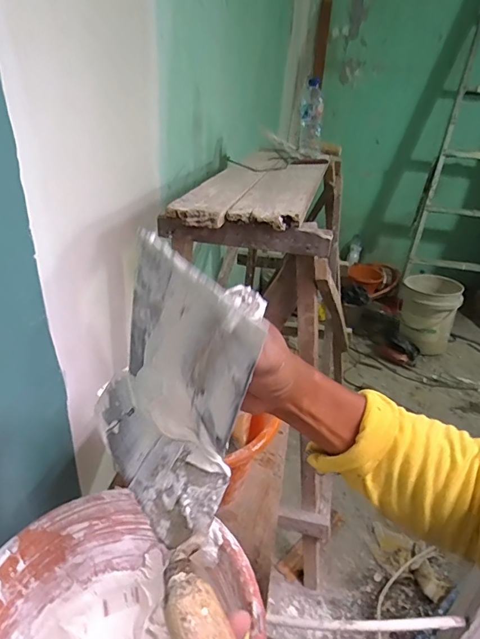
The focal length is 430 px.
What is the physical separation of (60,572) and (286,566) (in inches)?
41.22

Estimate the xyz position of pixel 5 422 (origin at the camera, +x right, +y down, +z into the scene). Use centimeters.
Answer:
(-39.8, 17.5, 73.2)

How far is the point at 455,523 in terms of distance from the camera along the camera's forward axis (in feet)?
1.26

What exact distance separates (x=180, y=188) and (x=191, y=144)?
151 mm

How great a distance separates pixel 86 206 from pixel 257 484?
0.65m

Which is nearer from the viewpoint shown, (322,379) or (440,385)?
(322,379)

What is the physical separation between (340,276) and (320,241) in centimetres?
98.0

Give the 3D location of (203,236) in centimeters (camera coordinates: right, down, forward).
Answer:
(-7.6, -17.5, 90.1)

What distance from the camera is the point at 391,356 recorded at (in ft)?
7.94

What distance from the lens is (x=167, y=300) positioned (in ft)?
0.91

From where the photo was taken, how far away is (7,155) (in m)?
0.62

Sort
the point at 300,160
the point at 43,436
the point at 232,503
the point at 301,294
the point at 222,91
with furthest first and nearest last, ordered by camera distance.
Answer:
the point at 222,91
the point at 300,160
the point at 301,294
the point at 43,436
the point at 232,503

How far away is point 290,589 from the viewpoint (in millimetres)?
1288

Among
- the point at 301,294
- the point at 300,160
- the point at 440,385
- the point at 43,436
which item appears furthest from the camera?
the point at 440,385

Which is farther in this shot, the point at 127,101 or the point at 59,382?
the point at 127,101

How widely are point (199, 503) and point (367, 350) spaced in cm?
234.1

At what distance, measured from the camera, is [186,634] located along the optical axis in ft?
0.79

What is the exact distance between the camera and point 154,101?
1045 mm

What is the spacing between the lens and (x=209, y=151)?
155.0 cm

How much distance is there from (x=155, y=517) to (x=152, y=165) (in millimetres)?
951

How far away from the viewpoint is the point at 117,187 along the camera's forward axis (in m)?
1.01

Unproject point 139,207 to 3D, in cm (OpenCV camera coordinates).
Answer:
(-26.0, -28.9, 111.1)

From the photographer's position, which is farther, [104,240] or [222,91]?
[222,91]
